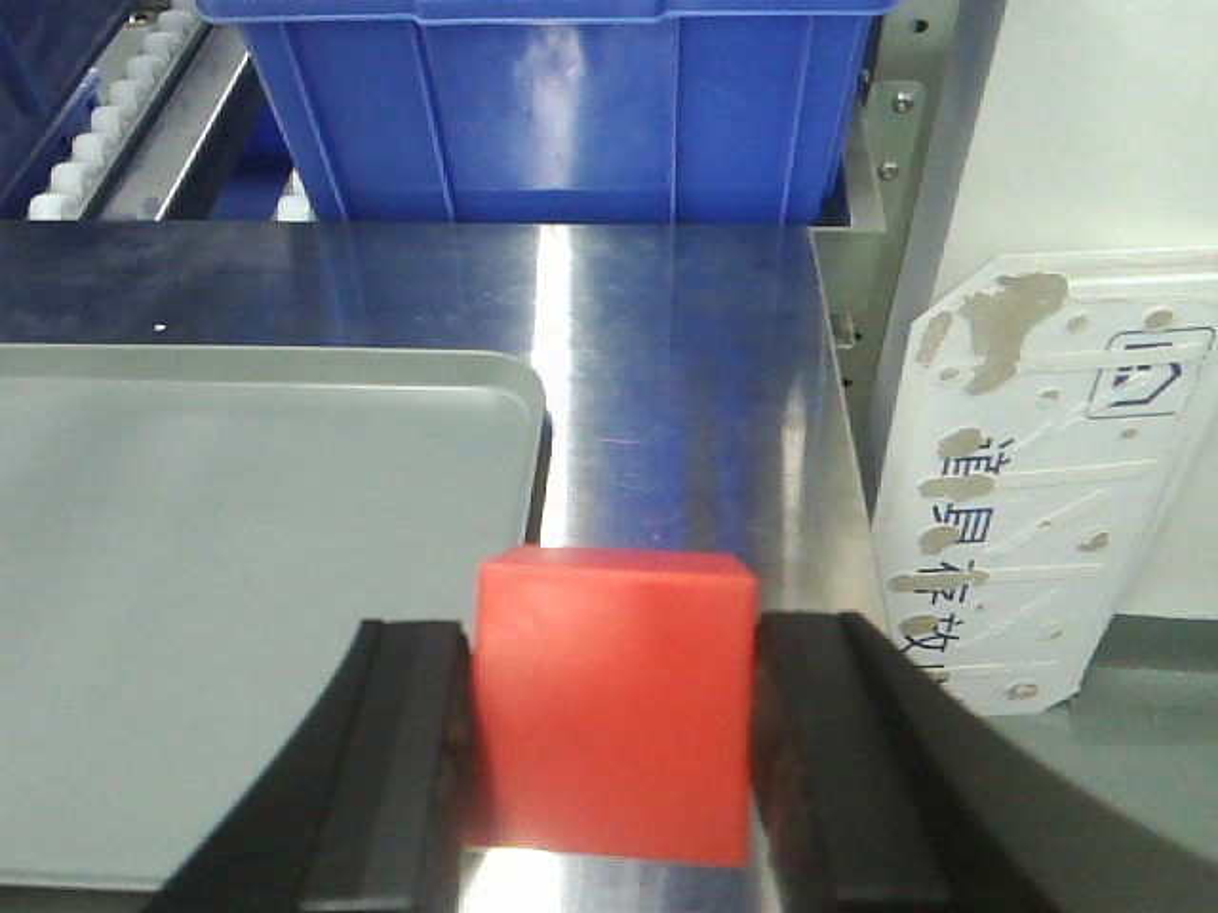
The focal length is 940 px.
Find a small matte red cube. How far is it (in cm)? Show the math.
Pixel: (613, 706)
Endpoints: (474, 699), (750, 711)
Span in pixels = √((750 - 474)² + (711 - 699)²) = 276 px
Physical span ≈ 3.1 cm
Depth = focal length · physical span / span in pixels = 940 · 3.1 / 276 = 10.6 cm
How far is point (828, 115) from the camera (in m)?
0.493
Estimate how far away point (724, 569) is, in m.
0.109
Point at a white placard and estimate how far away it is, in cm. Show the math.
Pixel: (1066, 478)
Endpoints: (882, 481), (1182, 481)
Span in pixels = 1182 - 882 = 300 px
Physical span ≈ 27.8 cm
Depth = focal length · physical span / span in pixels = 940 · 27.8 / 300 = 87.1 cm
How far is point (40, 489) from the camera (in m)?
0.400
